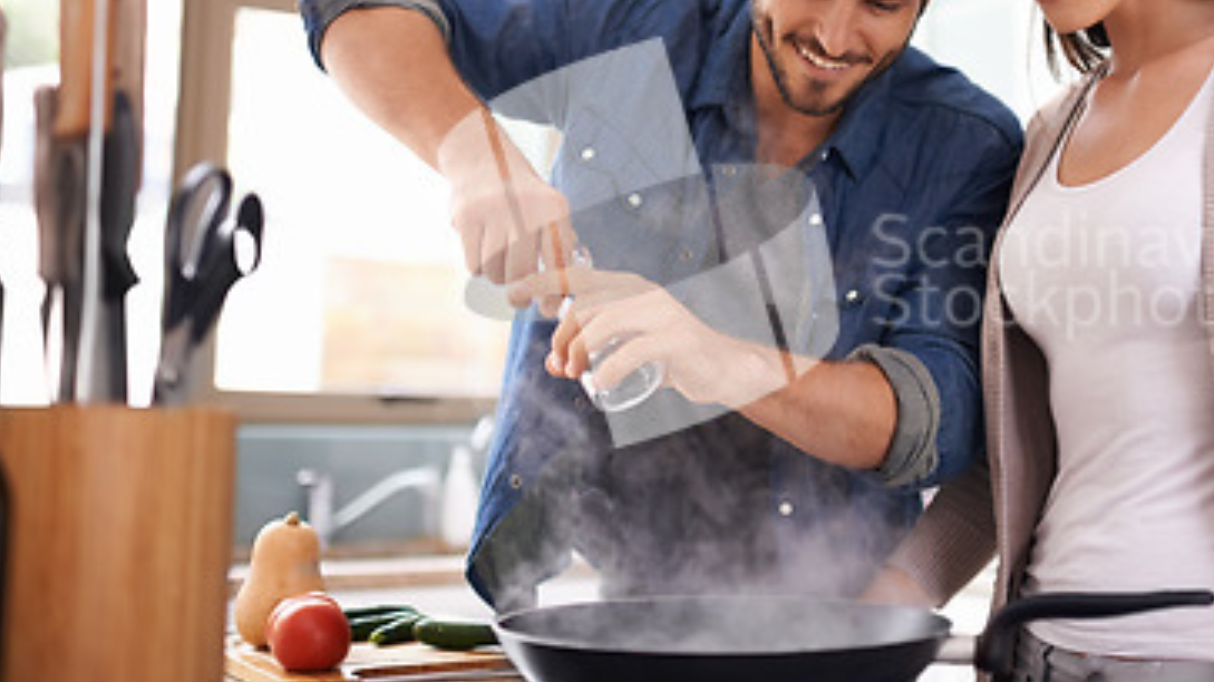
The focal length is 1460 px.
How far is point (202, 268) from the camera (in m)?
0.67
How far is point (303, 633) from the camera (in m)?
1.25
